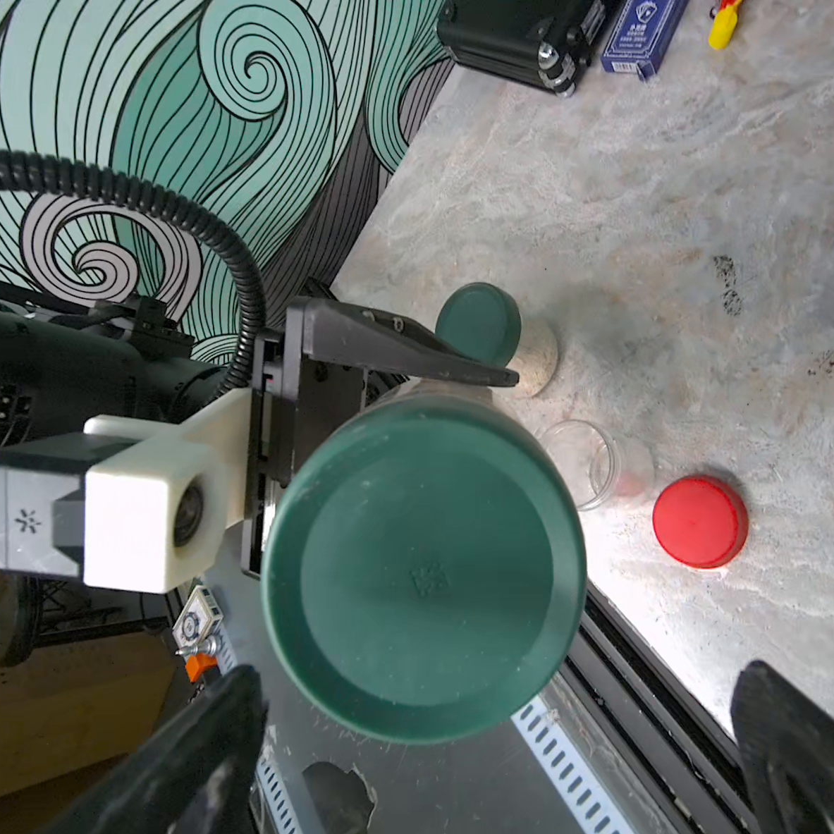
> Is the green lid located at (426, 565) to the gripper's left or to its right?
Left.
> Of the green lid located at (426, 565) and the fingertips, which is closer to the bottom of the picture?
The fingertips.
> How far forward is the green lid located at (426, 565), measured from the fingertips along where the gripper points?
0.022 m.
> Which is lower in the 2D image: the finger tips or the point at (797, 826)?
The point at (797, 826).
